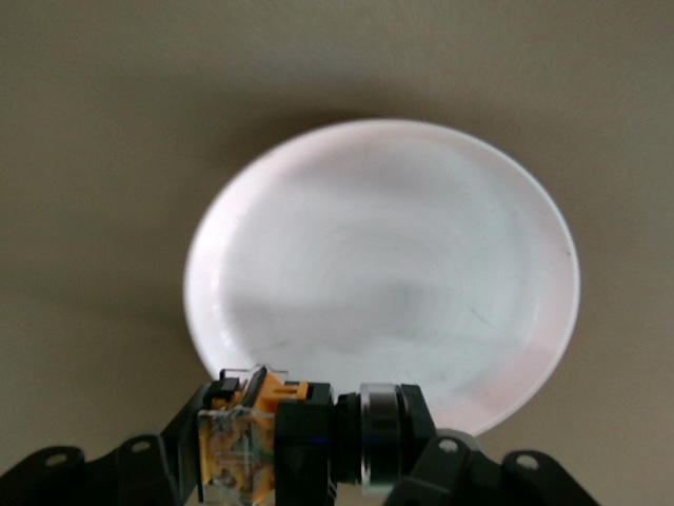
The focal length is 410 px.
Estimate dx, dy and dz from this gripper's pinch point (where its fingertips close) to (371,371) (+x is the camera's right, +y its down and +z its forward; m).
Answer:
(0.028, 0.004, 0.060)

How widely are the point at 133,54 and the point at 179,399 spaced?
185mm

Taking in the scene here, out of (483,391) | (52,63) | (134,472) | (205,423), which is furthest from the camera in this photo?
(483,391)

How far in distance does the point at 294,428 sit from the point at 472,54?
153 millimetres

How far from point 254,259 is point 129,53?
0.102m

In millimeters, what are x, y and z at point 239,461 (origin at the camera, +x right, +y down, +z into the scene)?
(-31, 63, 124)

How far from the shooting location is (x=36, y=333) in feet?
0.743

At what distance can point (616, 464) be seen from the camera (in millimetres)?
248

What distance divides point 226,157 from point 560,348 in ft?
0.583

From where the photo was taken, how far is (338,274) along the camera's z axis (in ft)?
0.661

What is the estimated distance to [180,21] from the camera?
0.161 meters

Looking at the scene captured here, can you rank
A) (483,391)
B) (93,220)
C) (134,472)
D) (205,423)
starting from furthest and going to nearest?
(483,391) > (93,220) > (205,423) > (134,472)

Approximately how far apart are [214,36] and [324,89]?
0.160ft

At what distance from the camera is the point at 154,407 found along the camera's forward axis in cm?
24.5

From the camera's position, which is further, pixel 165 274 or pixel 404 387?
pixel 165 274

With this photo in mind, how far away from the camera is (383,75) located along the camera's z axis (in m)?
0.166

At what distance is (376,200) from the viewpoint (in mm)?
185

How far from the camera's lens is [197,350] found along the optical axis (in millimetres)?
205

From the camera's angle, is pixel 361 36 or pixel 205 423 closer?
pixel 205 423

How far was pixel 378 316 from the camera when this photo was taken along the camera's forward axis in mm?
210

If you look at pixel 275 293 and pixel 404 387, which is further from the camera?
pixel 275 293

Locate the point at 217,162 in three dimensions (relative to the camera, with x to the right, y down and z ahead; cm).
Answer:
(-5.5, -4.1, 18.3)

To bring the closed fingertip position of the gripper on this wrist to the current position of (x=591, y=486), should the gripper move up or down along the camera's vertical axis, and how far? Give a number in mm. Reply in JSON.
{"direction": "down", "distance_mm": 88}

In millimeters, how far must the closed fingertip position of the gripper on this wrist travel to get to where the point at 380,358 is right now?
66

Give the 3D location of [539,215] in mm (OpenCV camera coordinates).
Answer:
(85, -17, 173)

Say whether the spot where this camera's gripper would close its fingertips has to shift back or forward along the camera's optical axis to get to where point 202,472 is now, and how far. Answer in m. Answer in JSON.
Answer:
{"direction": "back", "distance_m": 0.039}

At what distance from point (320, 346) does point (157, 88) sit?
14.5 cm
